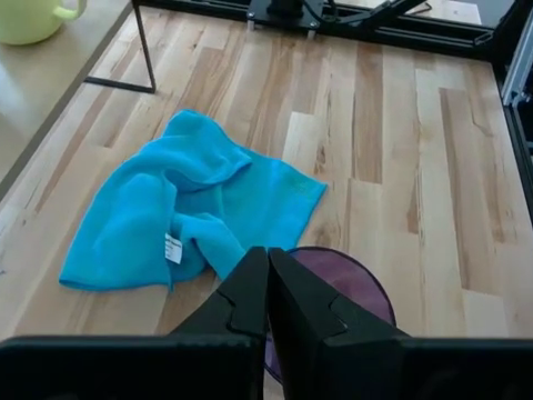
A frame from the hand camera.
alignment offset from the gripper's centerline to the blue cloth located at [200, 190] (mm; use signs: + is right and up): [-56, -75]
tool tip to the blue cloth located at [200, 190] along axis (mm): 304
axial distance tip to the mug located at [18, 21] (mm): 269
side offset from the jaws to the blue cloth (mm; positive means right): -56
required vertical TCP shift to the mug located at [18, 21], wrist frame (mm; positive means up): 101
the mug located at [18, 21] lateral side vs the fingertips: left
